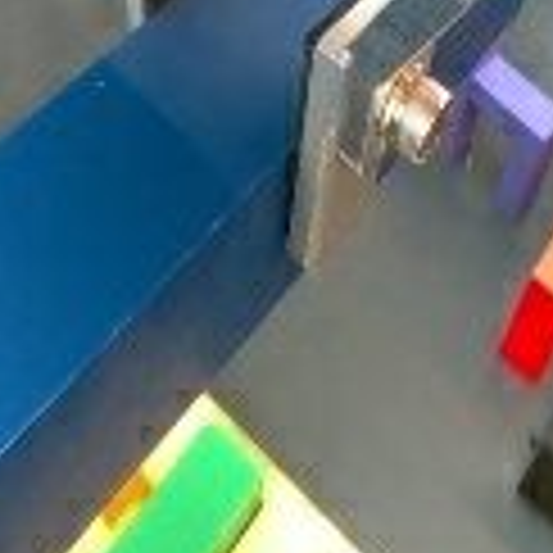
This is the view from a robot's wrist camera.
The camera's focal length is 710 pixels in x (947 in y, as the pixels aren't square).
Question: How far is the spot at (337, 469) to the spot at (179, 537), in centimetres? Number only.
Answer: 14

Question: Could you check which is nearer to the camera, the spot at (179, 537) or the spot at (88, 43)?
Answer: spot at (179, 537)

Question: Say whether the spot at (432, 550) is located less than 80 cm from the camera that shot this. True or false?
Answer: True

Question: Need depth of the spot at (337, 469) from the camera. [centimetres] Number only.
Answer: 45

